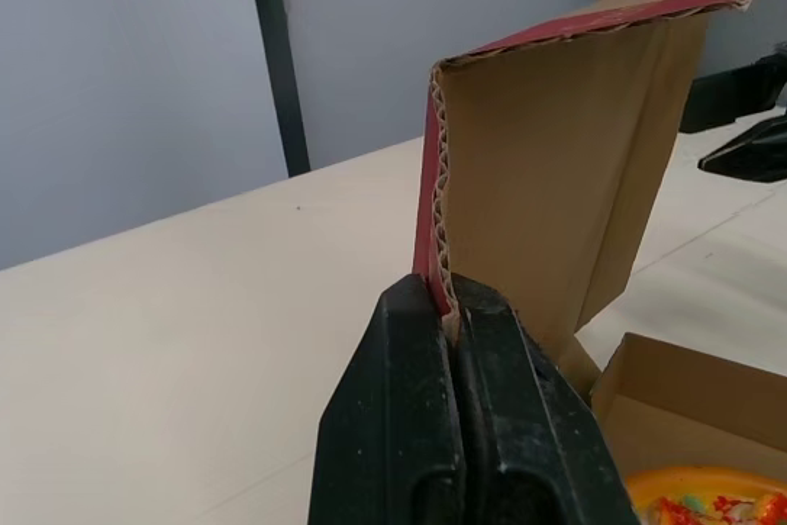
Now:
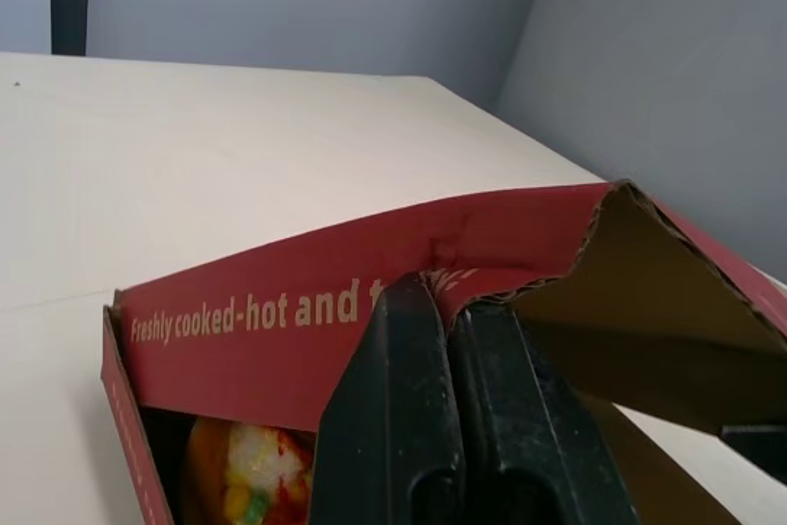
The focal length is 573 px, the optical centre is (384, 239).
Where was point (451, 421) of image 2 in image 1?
on the gripper
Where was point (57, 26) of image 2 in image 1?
[285, 146]
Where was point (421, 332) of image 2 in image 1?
on the gripper
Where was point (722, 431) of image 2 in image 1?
out of view
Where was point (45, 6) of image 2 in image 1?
[275, 133]
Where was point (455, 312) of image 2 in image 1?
on the gripper
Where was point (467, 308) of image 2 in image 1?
on the gripper
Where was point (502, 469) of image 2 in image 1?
on the gripper
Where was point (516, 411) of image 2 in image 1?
on the gripper
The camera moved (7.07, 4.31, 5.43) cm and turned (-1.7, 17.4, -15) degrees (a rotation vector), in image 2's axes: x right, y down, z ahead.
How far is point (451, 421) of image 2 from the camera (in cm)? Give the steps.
Same point in image 1: it moves with the camera, so can't triangulate
Depth by eye ≈ 6.0 cm
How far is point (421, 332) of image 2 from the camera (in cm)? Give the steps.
Same point in image 1: it moves with the camera, so can't triangulate
Depth by eye ≈ 7.1 cm
